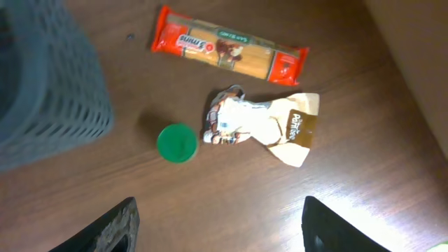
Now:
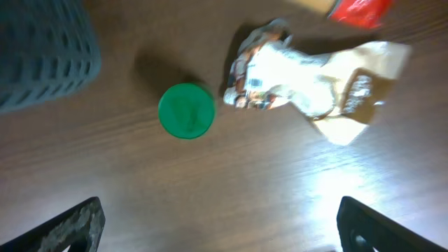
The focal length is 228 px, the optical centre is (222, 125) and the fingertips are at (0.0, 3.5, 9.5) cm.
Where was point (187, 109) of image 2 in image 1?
[177, 141]
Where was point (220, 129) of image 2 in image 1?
[202, 163]
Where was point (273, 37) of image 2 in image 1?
[232, 94]
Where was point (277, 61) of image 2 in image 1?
[237, 109]
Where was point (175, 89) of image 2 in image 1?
[169, 128]
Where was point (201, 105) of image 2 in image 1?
[187, 138]
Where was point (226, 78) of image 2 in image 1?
[204, 125]
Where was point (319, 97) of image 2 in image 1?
[270, 130]
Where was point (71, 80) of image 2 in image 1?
[98, 128]
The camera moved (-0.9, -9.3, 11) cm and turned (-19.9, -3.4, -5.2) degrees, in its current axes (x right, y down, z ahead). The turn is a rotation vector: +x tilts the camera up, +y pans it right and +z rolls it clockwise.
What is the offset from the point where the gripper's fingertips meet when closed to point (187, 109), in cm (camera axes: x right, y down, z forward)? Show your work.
Same point in image 1: (177, 141)
Lens distortion: small
With the camera's turn undone = (177, 141) rotated by (19.9, 3.4, 5.2) degrees = (192, 57)
Parallax in y = 57 − 109 = -52 px
Pixels from centre = 57 − 125 = -68 px
Depth = (focal length × move down − pixels from centre × move ahead) / parallax = (228 × (-9.3) − (-68) × 11) / (-52) = (-2120.4 − (-748)) / (-52) = -1372.4 / (-52) = 26.4 cm
Right of the camera = (x − centre x) × depth / focal length = (187 − 222) × 26.4 / 228 = -4.1 cm
Down from the camera = (y − centre y) × depth / focal length = (109 − 125) × 26.4 / 228 = -1.9 cm
From the fingertips = (right, down, depth) − fingertips = (-4.1, -1.9, 26.4) − (0.0, 3.5, 9.5) = (-4.1, -5.4, 16.9) cm
Would closing now pinch that exact spot? no
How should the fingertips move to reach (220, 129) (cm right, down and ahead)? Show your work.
Same point in image 1: (202, 163)
Lens distortion: small
With the camera's turn undone = (202, 163) rotated by (19.9, 3.4, 5.2) degrees = (216, 82)
Parallax in y = 82 − 129 = -47 px
Pixels from centre = 82 − 125 = -43 px
Depth = (focal length × move down − pixels from centre × move ahead) / parallax = (228 × (-9.3) − (-43) × 11) / (-47) = (-2120.4 − (-473)) / (-47) = -1647.4 / (-47) = 35.1 cm
Right of the camera = (x − centre x) × depth / focal length = (220 − 222) × 35.1 / 228 = -0.3 cm
Down from the camera = (y − centre y) × depth / focal length = (129 − 125) × 35.1 / 228 = 0.6 cm
From the fingertips = (right, down, depth) − fingertips = (-0.3, 0.6, 35.1) − (0.0, 3.5, 9.5) = (-0.3, -2.9, 25.6) cm
Would closing now pinch that exact spot? no
